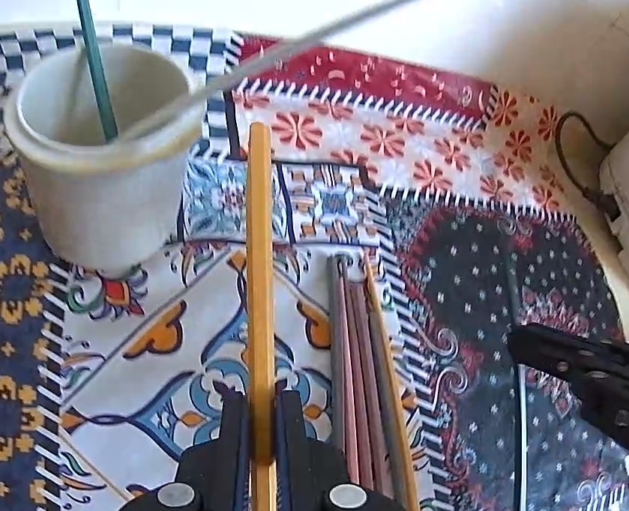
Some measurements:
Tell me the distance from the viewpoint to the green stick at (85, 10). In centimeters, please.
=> That's 18.2 centimeters.
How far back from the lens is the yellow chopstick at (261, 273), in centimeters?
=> I'd estimate 12.4 centimeters.
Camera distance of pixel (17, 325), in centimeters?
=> Around 19.7 centimeters.
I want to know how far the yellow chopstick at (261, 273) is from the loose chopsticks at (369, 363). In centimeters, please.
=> That's roughly 14.4 centimeters.
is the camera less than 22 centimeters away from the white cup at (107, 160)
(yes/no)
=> yes
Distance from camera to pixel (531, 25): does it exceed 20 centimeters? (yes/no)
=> yes
